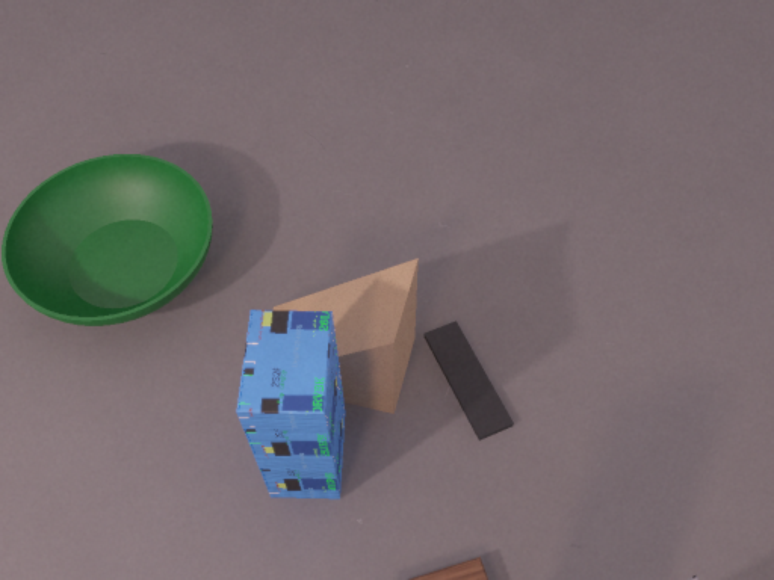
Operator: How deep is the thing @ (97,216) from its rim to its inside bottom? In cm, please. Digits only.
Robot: 3
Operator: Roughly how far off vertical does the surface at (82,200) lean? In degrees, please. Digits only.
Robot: 43
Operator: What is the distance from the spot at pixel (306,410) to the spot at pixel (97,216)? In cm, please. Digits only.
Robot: 27
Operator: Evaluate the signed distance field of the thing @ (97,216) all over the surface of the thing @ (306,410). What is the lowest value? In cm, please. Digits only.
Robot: 9
